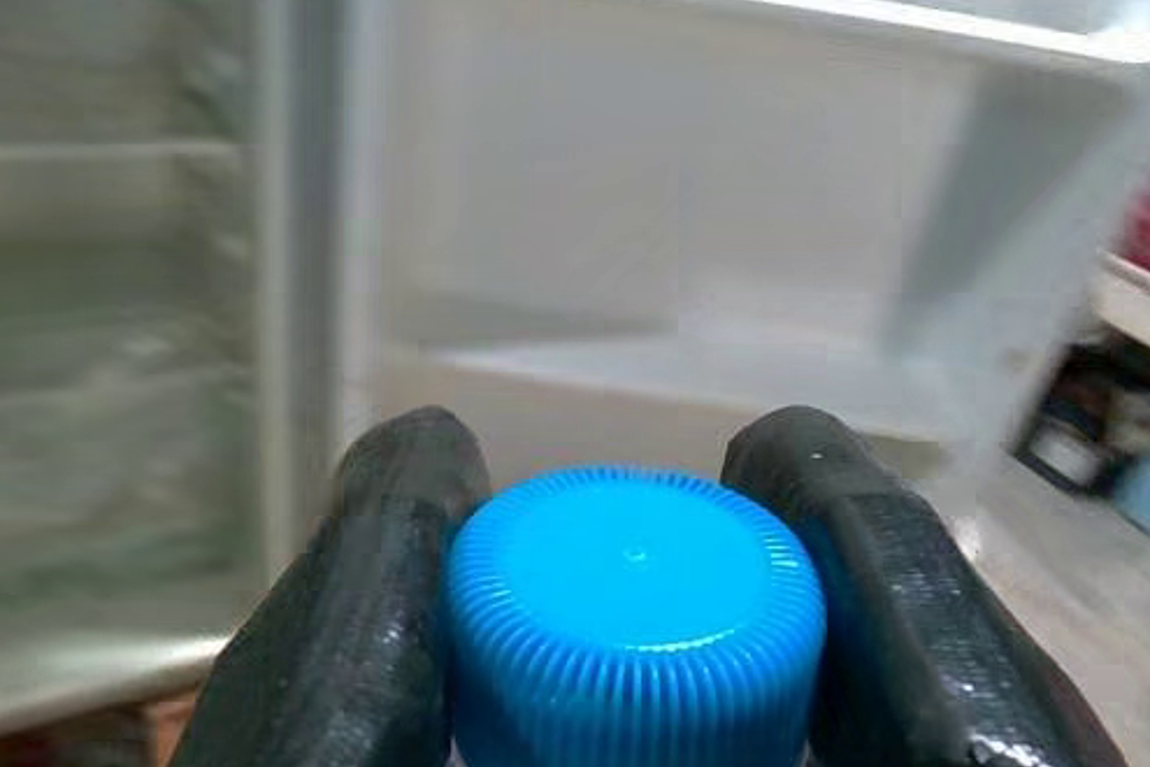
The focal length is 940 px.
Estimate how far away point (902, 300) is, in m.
0.544
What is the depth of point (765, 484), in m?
0.089
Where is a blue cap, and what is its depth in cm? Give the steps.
Location: (635, 612)
Opposite edges: (454, 661), (816, 661)
Apparent span = 816 - 454 = 362 px
Real span ~ 2.6 cm
Depth = focal length * real span / apparent span = 940 * 2.6 / 362 = 6.8 cm
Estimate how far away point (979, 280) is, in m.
0.498
